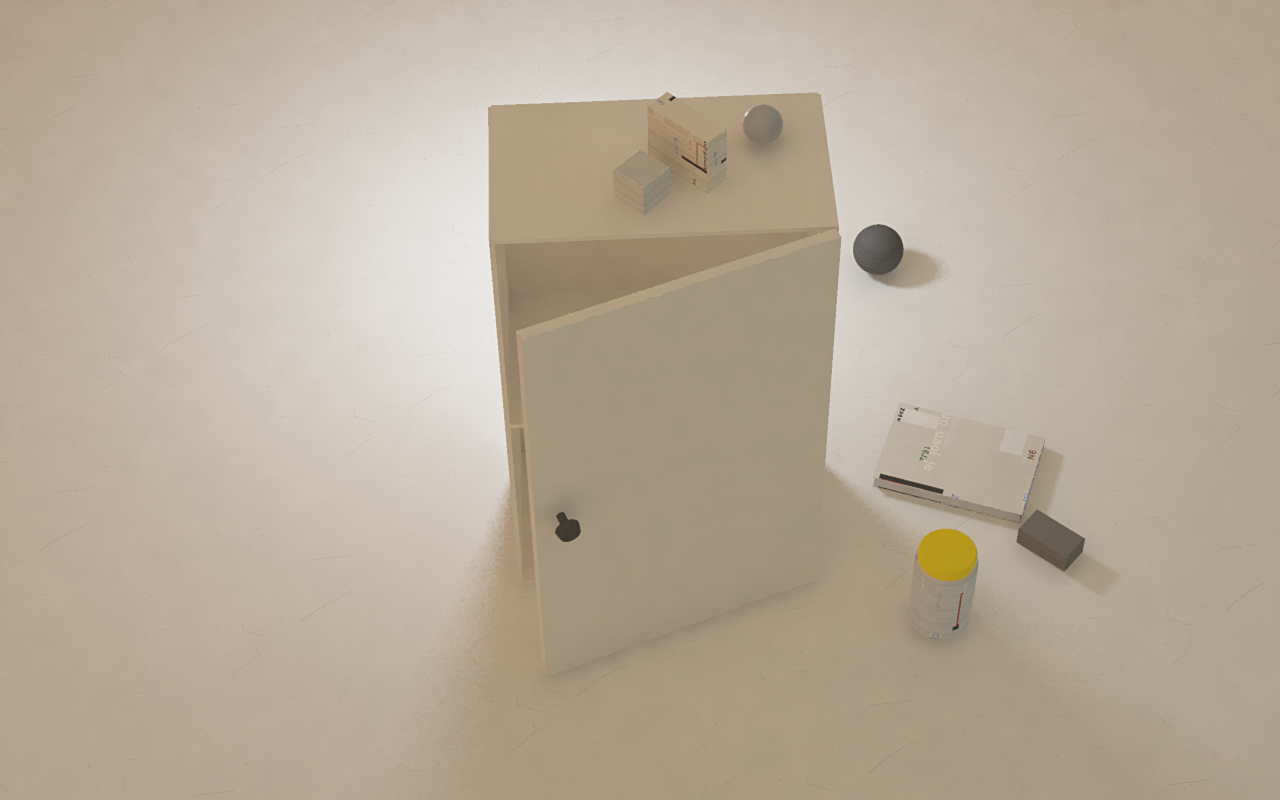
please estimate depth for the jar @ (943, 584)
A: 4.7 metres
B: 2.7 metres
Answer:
B
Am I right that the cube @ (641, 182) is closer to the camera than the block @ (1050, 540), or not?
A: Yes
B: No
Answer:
A
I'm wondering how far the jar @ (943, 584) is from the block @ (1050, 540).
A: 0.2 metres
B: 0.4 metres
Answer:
A
